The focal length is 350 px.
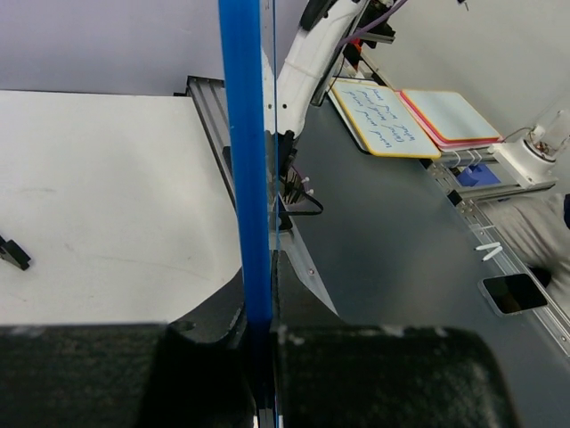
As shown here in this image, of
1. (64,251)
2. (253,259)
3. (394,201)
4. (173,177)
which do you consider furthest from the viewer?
(394,201)

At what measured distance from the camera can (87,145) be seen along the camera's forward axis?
56.4 centimetres

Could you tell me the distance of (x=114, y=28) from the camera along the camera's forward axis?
2.037ft

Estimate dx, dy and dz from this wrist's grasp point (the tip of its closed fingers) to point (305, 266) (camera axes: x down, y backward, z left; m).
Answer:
(0.060, -0.410, -0.041)

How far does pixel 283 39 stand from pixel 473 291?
2.045ft

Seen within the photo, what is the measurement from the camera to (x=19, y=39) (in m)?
0.579

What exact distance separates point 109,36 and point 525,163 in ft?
3.307

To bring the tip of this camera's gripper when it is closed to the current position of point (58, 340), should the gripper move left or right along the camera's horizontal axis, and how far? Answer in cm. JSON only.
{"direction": "left", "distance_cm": 1.7}

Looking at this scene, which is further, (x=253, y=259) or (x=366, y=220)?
(x=366, y=220)

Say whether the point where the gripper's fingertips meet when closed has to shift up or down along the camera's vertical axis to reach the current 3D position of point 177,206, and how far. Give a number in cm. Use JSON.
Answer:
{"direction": "up", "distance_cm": 3.5}

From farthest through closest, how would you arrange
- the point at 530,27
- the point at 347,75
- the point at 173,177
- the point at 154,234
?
the point at 530,27, the point at 347,75, the point at 173,177, the point at 154,234

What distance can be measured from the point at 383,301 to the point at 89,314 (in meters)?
0.422

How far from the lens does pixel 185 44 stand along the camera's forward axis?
0.690 m

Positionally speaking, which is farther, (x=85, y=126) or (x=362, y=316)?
(x=85, y=126)

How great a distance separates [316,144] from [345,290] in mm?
349

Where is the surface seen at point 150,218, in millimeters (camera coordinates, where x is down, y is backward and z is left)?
(0, -521, 198)

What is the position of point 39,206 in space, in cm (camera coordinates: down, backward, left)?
(-1.6, -47.6, 33.5)

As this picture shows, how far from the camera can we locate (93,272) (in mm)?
446

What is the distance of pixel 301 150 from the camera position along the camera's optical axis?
73.8 centimetres

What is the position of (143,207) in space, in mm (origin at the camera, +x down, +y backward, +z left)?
(-16, -529, 211)

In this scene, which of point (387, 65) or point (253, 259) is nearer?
point (253, 259)

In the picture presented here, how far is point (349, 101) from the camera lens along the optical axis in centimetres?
88.5

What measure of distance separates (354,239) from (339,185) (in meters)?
0.131

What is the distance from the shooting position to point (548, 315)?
26.34 inches

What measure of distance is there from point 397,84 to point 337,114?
196.5 centimetres

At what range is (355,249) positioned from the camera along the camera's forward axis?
0.615 metres

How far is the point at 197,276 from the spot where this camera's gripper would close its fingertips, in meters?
0.365
